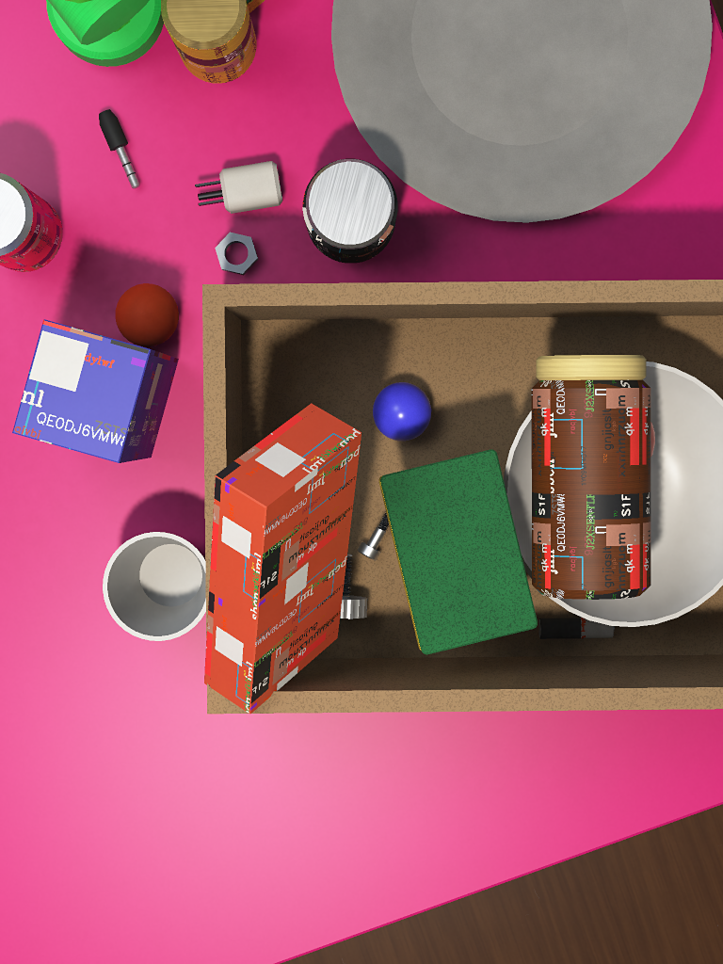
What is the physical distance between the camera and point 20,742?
1395 mm

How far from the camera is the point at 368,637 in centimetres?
139.0

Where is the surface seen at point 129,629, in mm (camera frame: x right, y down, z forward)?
(-149, 95, 1294)

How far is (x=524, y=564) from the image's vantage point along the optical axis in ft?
4.21

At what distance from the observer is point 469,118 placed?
1.38 meters

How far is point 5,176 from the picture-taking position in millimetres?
1252

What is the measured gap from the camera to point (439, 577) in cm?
124.9

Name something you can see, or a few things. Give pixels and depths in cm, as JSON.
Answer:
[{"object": "cup", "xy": [155, 586], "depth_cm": 138.7}]

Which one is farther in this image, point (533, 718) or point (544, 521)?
point (533, 718)

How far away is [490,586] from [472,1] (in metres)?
0.41

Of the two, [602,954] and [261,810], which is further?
[602,954]

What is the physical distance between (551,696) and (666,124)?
0.41m

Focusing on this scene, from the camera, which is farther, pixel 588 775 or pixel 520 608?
pixel 588 775

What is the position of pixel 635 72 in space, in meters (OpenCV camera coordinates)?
(0.187, -0.279, 1.374)

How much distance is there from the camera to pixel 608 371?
121.2 centimetres

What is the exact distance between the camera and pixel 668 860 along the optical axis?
2.22 metres

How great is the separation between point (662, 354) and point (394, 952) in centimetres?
105.1

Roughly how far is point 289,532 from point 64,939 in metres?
0.43
